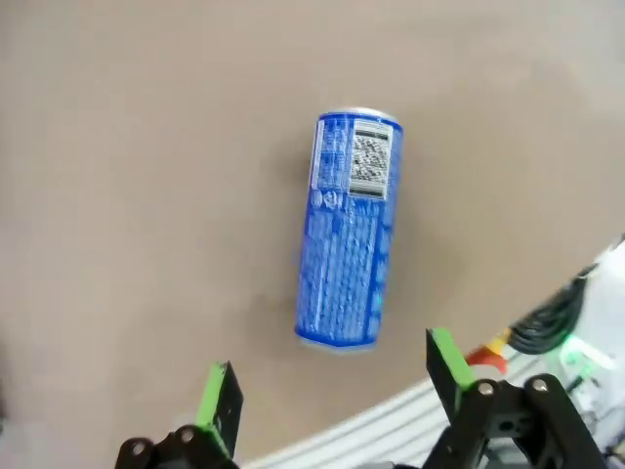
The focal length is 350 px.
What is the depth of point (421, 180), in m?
0.236
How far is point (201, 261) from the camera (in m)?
0.229
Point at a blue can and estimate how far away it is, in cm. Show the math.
Location: (349, 230)
Opposite edges: (334, 347), (362, 109)
Apparent span = √((362 − 334)² + (347 − 109)²) = 240 px
Physical span ≈ 13.1 cm
Depth = focal length × physical span / apparent span = 350 × 13.1 / 240 = 19.1 cm
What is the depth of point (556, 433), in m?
0.068
